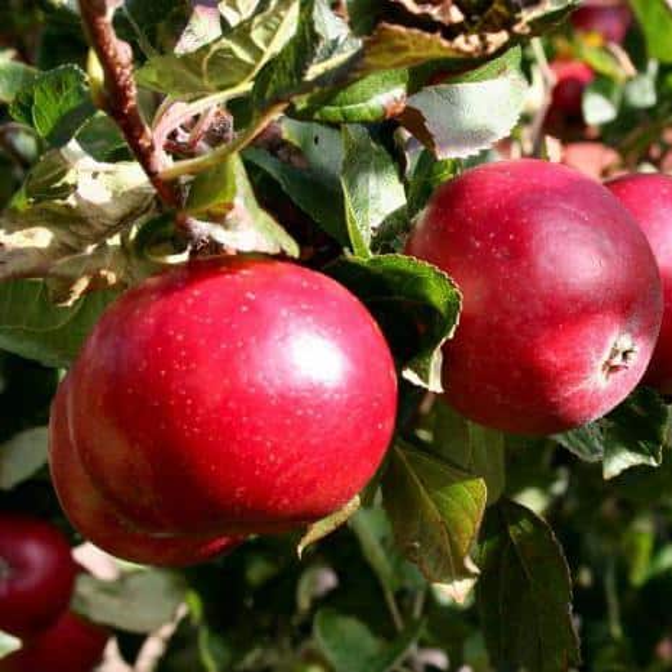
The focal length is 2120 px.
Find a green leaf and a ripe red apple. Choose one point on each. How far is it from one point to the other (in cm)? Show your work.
Green leaf: pixel (526, 616), depth ≈ 59.4 cm
Ripe red apple: pixel (231, 400), depth ≈ 46.0 cm
Offset across the image ≈ 8.9 cm
Depth offset = 59.4 - 46.0 = 13.4 cm
Distance = √(offset across the image² + depth offset²) = √(8.9² + 13.4²) = 16.1 cm
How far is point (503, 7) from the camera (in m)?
0.458
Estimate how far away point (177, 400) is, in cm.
46.0
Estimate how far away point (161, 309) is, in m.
0.465
